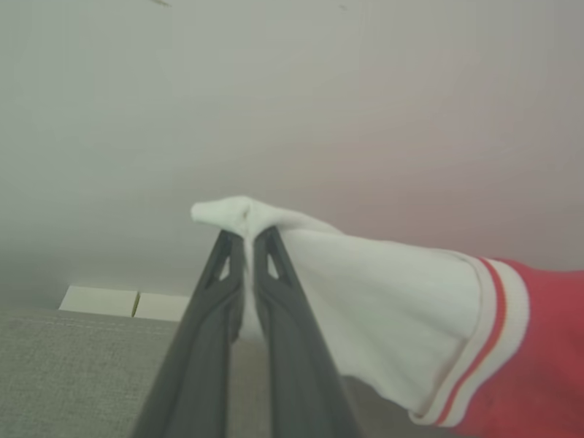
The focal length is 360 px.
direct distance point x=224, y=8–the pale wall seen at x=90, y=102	13.9 centimeters.
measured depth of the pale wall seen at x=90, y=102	28.0 centimeters.
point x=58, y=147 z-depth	30.9 centimeters.
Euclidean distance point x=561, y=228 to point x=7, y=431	45.9 centimeters.
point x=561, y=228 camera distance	35.7 centimeters.
